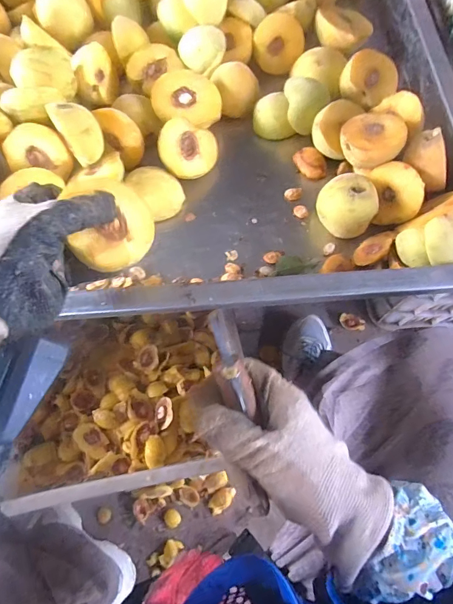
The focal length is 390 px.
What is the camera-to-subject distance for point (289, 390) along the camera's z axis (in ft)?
0.877

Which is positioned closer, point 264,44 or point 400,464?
point 400,464

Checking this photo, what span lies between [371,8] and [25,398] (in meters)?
0.672

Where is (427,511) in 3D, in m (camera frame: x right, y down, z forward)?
(0.135, 0.141, 0.263)

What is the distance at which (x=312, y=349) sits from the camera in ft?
2.364

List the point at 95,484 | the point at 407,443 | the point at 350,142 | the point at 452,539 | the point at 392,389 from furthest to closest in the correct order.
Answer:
the point at 95,484, the point at 350,142, the point at 392,389, the point at 407,443, the point at 452,539

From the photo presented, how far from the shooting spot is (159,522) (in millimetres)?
680

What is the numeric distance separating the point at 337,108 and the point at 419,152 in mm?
100

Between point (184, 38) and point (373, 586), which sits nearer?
point (373, 586)

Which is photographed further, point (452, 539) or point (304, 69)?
point (304, 69)

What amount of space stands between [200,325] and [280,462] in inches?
15.48

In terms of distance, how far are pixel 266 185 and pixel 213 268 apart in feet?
0.405

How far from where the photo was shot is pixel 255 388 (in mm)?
270

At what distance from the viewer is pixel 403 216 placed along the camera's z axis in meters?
0.408

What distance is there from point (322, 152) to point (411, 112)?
101mm

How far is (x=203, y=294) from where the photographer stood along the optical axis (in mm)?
351

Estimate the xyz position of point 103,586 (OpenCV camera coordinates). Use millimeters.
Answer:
(-174, 403, 556)

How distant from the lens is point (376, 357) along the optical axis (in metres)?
0.395

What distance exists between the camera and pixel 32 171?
428 mm

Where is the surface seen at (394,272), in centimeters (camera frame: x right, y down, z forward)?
(15.1, -2.7, 35.3)

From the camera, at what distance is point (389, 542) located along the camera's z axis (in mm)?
238

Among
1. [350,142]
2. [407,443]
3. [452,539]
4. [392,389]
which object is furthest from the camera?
[350,142]

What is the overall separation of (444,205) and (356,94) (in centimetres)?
17.8
